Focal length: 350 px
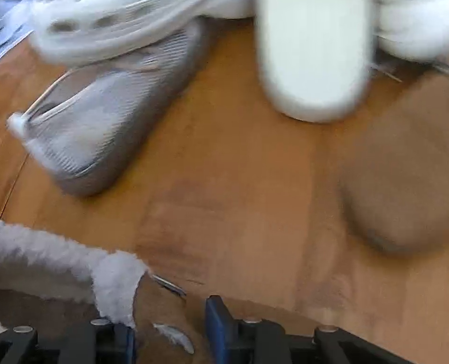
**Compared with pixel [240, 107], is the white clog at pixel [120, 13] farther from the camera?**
nope

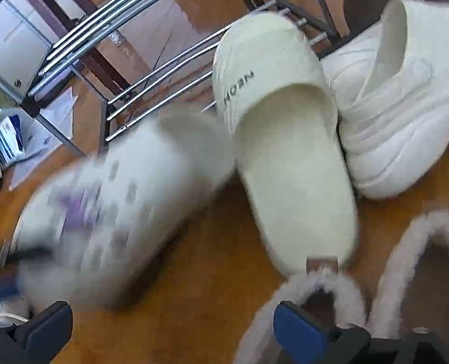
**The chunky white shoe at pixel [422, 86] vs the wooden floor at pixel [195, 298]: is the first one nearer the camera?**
yep

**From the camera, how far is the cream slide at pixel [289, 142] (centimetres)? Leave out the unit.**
30.6

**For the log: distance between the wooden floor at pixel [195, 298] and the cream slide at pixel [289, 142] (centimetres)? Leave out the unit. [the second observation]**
19.3

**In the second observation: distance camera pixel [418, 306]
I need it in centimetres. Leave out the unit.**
24.5

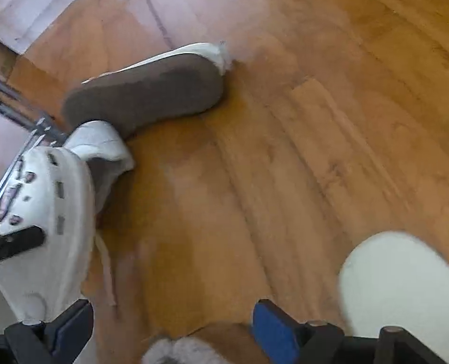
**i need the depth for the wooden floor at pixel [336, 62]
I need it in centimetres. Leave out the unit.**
35.2

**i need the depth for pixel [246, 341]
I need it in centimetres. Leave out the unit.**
24.5

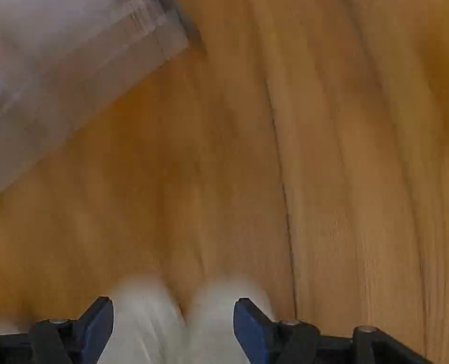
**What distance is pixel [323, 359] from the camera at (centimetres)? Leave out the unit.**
8.1

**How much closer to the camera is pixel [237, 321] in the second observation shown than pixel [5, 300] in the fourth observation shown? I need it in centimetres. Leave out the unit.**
6.3

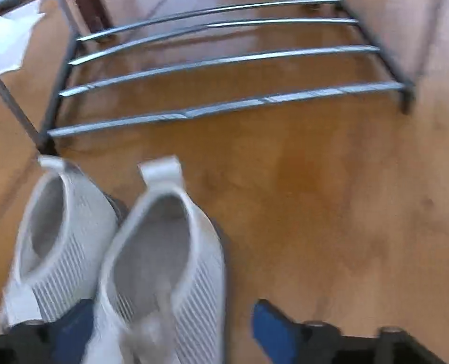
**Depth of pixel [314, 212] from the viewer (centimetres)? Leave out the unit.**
29.2

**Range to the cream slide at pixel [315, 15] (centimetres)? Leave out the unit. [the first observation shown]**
26.4

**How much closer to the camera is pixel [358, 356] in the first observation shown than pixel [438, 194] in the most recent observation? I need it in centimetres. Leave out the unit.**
21.3

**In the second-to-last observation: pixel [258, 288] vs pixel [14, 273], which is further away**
pixel [14, 273]

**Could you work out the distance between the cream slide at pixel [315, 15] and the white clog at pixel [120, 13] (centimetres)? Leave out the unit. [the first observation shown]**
16.9

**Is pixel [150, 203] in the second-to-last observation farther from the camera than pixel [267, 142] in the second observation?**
yep

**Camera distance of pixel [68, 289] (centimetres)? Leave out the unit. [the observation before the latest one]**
36.9

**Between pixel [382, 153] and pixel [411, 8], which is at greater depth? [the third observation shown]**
pixel [411, 8]

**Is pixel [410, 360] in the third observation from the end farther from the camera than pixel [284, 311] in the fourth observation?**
nope

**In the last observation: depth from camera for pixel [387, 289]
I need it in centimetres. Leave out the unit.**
24.9

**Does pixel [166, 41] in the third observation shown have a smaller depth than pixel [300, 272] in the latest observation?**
nope

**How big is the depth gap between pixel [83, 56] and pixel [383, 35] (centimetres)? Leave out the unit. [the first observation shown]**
3.9

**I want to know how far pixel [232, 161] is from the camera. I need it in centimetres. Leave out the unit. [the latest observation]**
32.8

